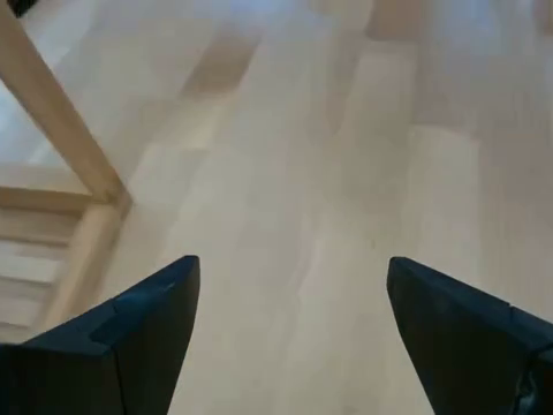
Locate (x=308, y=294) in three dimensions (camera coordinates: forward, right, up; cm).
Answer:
(20.8, 1.7, -4.8)

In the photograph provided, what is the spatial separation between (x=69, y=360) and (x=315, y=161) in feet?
0.743

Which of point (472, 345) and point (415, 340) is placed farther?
point (415, 340)

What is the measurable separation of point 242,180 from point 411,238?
4.45 inches

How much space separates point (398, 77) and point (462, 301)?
0.873ft

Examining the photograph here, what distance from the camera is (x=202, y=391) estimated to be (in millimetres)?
182

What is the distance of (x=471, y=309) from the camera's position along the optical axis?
0.074 m

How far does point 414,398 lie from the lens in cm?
17.8

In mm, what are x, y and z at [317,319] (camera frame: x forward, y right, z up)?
(200, 21, -60)

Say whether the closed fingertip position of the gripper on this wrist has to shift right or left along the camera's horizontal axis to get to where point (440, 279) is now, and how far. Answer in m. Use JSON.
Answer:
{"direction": "right", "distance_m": 0.036}

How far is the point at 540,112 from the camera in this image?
0.914 feet

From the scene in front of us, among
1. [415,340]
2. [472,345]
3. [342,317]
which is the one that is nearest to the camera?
[472,345]

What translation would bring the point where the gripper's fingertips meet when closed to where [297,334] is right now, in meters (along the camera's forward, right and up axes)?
(0.086, 0.008, -0.047)

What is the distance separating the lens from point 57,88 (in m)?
0.166

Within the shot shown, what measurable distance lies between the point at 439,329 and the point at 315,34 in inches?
12.65

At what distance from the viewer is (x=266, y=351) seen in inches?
7.55

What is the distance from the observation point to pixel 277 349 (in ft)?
0.630

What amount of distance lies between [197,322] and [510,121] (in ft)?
0.834

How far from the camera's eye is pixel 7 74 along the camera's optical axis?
5.63 inches

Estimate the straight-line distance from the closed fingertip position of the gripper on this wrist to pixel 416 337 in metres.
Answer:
0.038

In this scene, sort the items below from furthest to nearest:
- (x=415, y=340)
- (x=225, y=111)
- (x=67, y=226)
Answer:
(x=225, y=111), (x=67, y=226), (x=415, y=340)

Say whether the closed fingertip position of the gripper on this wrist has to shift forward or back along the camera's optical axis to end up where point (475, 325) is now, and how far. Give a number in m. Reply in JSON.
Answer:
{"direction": "back", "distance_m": 0.039}

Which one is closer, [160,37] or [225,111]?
[225,111]

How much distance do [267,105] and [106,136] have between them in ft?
0.422

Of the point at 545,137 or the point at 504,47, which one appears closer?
the point at 545,137

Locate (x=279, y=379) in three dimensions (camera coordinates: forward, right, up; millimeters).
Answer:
(184, 1, -85)

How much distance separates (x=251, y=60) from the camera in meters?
0.328
